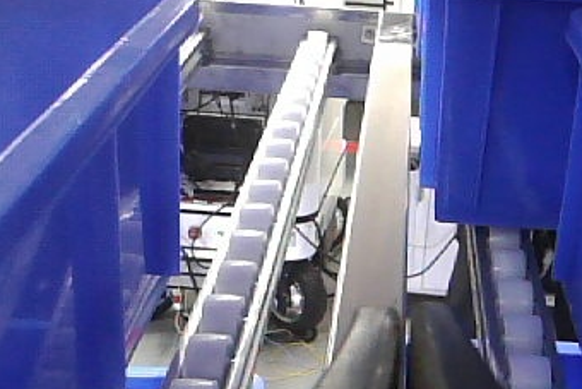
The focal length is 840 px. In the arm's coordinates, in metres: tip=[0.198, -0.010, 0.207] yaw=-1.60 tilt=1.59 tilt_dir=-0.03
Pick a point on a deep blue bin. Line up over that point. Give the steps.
Deep blue bin: at (21, 96)
Where the gripper would land: below the picture
Error right in the picture ~ -0.201 m
Error up in the picture ~ 0.351 m
Picture right, in the arm's axes = (cos(yaw), sin(yaw)) = (cos(-1.60), sin(-1.60)) = (-0.029, -1.000)
Picture up, in the arm's axes = (-sin(yaw), cos(yaw)) = (1.000, -0.029)
Move = error right * picture right + error up * picture up = -0.201 * (-0.029, -1.000) + 0.351 * (1.000, -0.029) = (0.357, 0.191) m
New position = tip + move = (0.198, -0.010) + (0.357, 0.191) = (0.555, 0.181) m
Length of the move = sqrt(0.357**2 + 0.191**2) = 0.405 m
Lined up to begin with (within 0.02 m)? 0.405 >= 0.02, so no
